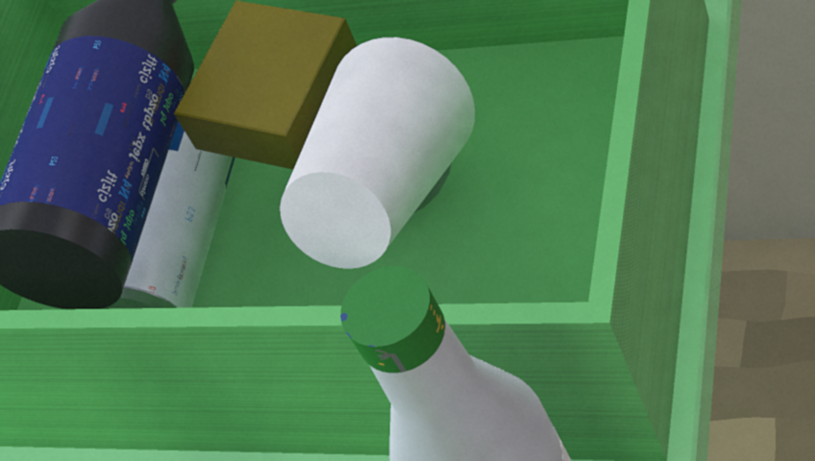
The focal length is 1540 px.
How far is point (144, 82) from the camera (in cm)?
73.8
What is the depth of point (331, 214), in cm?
65.5
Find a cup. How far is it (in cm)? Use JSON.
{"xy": [376, 150], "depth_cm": 65.6}
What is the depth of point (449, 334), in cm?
50.4
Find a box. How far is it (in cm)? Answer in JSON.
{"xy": [263, 83], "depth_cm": 75.0}
